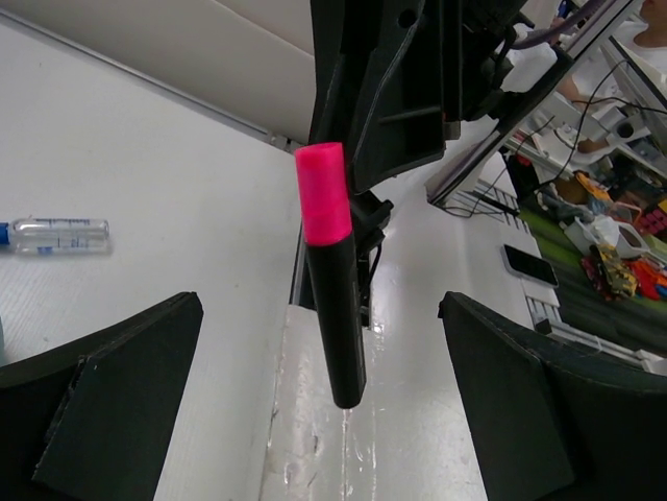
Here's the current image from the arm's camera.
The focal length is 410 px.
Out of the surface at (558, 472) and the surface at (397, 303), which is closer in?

surface at (558, 472)

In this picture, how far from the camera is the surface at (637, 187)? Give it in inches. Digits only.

137.8

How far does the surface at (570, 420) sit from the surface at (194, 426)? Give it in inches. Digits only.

16.2

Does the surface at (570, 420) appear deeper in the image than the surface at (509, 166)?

no

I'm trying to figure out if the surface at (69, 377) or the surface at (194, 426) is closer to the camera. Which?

surface at (69, 377)

